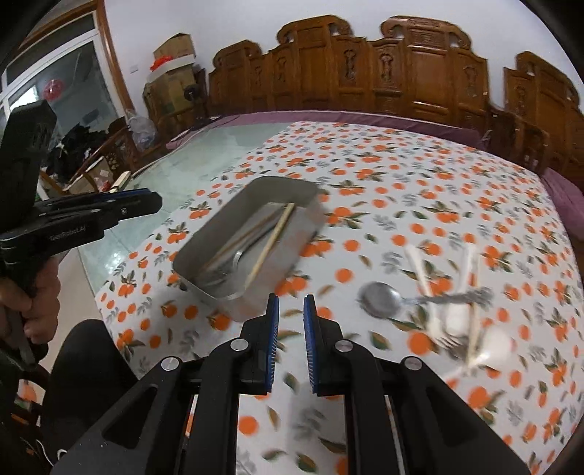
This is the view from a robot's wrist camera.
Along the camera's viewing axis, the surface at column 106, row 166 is 111 centimetres out.
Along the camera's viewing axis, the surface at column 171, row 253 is 35 centimetres out.
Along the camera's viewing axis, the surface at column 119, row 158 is 96 centimetres out.
